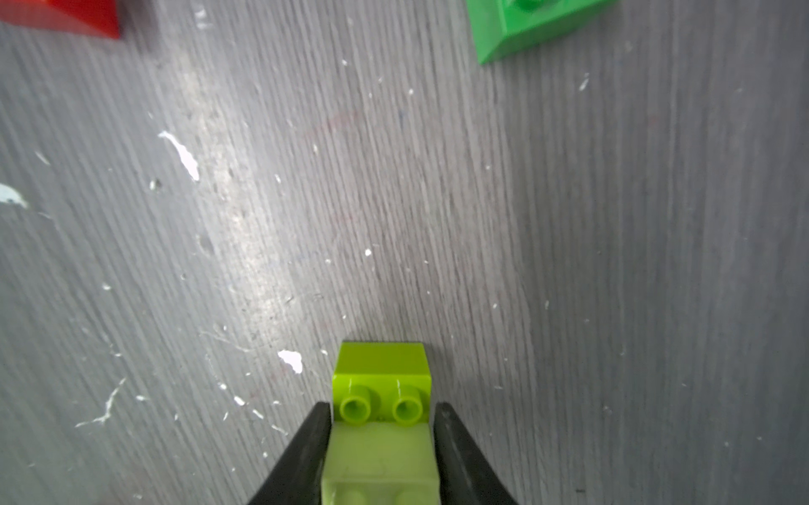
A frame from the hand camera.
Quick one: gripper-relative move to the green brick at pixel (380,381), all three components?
left 0.5 cm, up 1.8 cm and back 0.2 cm
